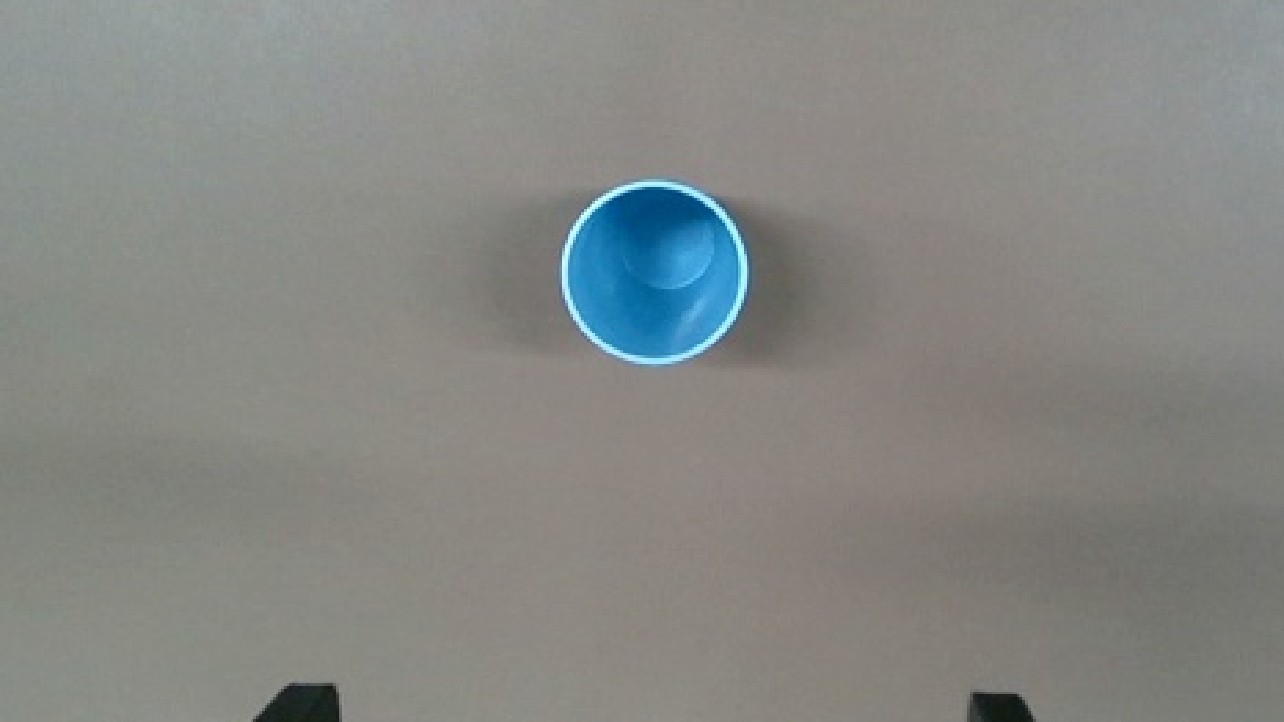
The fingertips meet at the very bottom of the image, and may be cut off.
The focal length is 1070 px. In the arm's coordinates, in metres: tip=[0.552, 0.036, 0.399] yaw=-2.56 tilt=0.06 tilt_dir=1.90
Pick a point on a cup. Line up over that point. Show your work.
Cup: pixel (659, 276)
Going straight down, the gripper lands at: (711, 348)
Error right in the image ≈ -0.029 m
Error up in the image ≈ 0.018 m
Image right, in the arm's axes = (cos(yaw), sin(yaw)) = (cos(-2.56), sin(-2.56)) = (-0.836, -0.549)
Image up, in the arm's axes = (-sin(yaw), cos(yaw)) = (0.549, -0.836)
Move = error right × image right + error up × image up = -0.029 × (-0.836, -0.549) + 0.018 × (0.549, -0.836) = (0.034, 0.001) m
Target = tip + move = (0.552, 0.036) + (0.034, 0.001) = (0.586, 0.037) m
Distance to move = √(0.034² + 0.001²) = 0.034 m
Lined up to begin with (within 0.02 m)? 0.034 ≥ 0.02, so no
